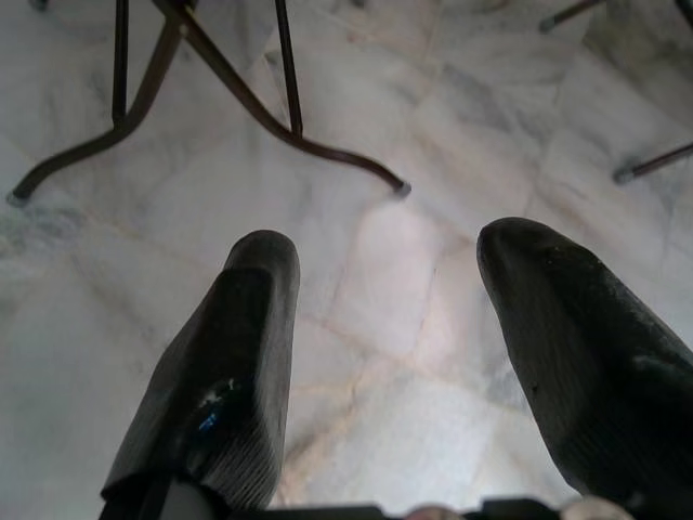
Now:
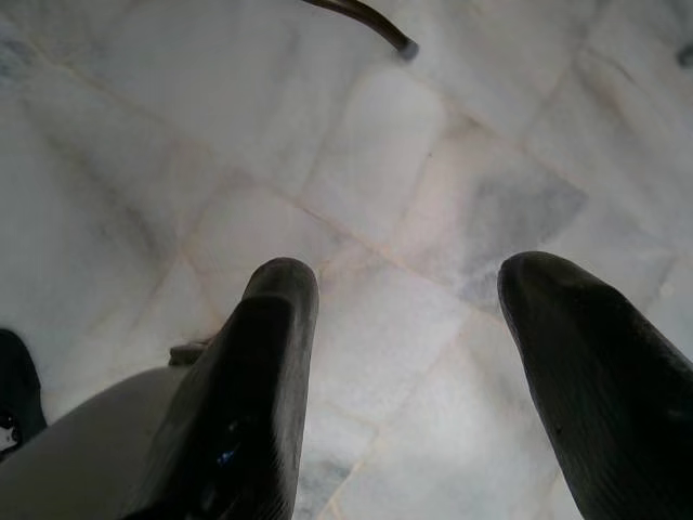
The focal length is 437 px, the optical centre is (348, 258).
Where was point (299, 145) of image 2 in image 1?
[320, 273]
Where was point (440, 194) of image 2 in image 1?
[450, 304]
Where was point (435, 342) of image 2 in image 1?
[474, 449]
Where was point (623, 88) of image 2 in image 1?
[578, 203]
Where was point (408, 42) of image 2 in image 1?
[403, 183]
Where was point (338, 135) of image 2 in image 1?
[354, 262]
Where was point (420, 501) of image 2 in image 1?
out of view
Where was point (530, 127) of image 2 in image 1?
hidden
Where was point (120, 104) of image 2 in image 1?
[160, 252]
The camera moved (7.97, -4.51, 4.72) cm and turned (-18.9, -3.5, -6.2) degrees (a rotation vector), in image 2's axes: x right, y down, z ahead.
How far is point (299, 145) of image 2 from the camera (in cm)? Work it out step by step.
In image 1: (320, 273)
Lens distortion: small
With the camera's turn undone = (320, 273) rotated by (18.9, 3.5, 6.2) degrees = (353, 123)
Disparity in x = 353 − 299 = 54 px
Pixels from centre = 353 − 348 = 5 px
Depth = (focal length × move right − pixels from centre × move ahead) ÷ disparity = (437 × 7.97 − 5 × 4.72) ÷ 54 = (3482.89 − 23.6) ÷ 54 = 3459.29 ÷ 54 = 64.1 cm
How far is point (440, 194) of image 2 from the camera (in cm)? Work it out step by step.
In image 1: (450, 304)
Lens distortion: small
With the camera's turn undone = (450, 304) rotated by (18.9, 3.5, 6.2) degrees = (483, 171)
Disparity in x = 483 − 440 = 43 px
Pixels from centre = 483 − 348 = 135 px
Depth = (focal length × move right − pixels from centre × move ahead) ÷ disparity = (437 × 7.97 − 135 × 4.72) ÷ 43 = (3482.89 − 637.2) ÷ 43 = 2845.69 ÷ 43 = 66.2 cm
